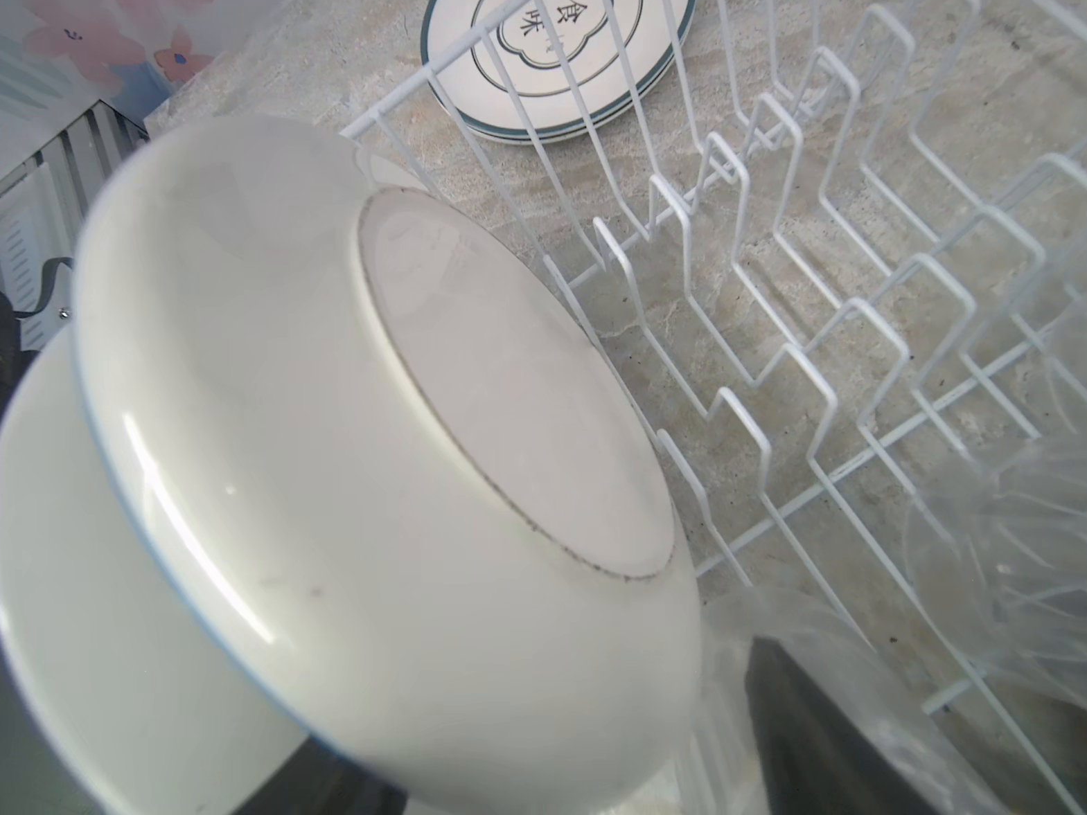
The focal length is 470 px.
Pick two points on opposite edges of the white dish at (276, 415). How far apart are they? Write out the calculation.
True size ~ 14.8 cm
Edge pixels: (133, 157), (642, 781)
Size in pixels = sqrt((642 - 133)**2 + (781 - 157)**2) = 805 px
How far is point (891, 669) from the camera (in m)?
0.198
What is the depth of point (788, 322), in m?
0.242
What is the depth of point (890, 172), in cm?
24.8
